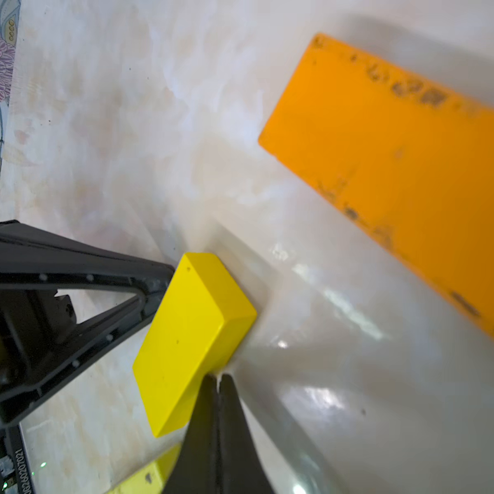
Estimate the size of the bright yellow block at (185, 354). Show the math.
True size ≈ 6.2 cm
Opposite edges: (150, 425), (227, 271)
Size in the image = sqrt((227 - 150)^2 + (425 - 271)^2) = 172 px
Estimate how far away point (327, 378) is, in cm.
7.8
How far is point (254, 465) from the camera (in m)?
0.06
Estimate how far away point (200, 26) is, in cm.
11.1
